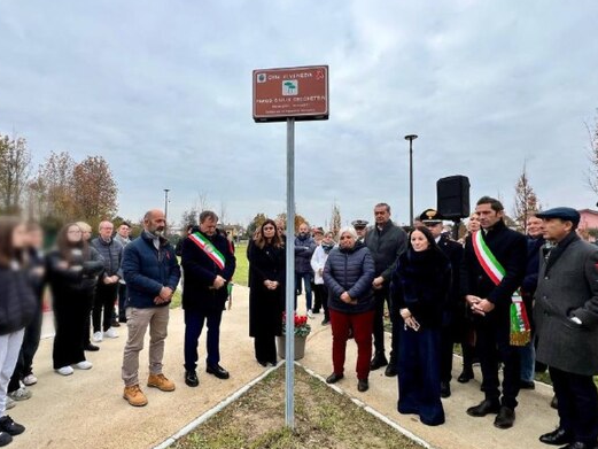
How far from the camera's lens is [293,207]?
11.6 feet

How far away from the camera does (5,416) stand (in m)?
3.24

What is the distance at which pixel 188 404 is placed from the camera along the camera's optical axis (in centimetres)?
395

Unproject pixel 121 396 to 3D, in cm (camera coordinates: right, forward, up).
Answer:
(-202, 408, -195)

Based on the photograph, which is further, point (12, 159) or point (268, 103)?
point (268, 103)

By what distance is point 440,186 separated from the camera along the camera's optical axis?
7.08 meters

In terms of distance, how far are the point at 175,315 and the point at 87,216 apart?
26.5 ft

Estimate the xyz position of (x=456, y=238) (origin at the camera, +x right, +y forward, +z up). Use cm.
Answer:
(318, 784, -28)

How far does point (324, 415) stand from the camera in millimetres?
3825

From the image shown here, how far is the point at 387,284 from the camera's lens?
5.22 m

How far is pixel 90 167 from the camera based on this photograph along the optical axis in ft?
3.88

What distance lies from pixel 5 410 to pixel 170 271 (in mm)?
2074

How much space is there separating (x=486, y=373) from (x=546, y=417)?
2.26ft

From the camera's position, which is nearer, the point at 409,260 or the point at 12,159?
the point at 12,159

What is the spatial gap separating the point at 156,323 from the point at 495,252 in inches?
148

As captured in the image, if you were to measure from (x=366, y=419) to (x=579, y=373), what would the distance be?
6.11 feet

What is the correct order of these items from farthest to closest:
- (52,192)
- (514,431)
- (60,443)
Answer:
(514,431) > (60,443) > (52,192)

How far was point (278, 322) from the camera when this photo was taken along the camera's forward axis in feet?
17.9

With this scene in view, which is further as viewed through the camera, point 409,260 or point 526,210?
point 526,210

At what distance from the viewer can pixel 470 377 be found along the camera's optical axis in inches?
201

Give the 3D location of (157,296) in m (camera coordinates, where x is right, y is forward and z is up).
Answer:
(-1.50, 3.81, -0.76)

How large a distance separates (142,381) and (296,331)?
7.05ft

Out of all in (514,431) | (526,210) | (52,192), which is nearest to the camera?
(52,192)
